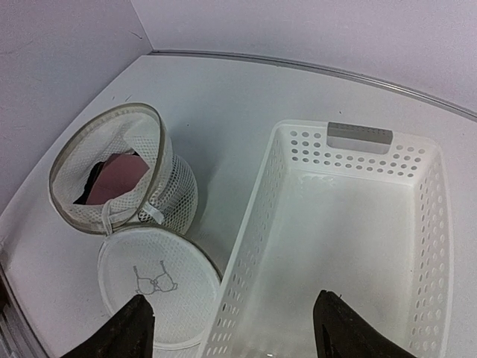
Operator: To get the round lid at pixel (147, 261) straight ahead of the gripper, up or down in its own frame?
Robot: In gripper coordinates, pointing straight at the round lid at pixel (147, 261) requires the gripper to move down.
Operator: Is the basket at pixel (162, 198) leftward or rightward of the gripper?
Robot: Easy: left.
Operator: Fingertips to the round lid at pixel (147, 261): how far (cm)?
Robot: 20.3 cm.
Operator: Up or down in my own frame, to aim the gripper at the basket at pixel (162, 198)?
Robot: For pointing at the basket at pixel (162, 198), the required vertical shift in gripper coordinates is down.
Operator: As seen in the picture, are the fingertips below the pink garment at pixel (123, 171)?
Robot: Yes.
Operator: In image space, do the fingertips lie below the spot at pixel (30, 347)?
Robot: No.
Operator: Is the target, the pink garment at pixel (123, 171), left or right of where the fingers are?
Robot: Left, judging by the image.
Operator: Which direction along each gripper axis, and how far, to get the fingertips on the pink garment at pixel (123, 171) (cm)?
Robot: It's 14.9 cm left, 4.5 cm down and 23.6 cm forward.
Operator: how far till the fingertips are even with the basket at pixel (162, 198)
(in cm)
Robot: That'd be 18.1 cm.
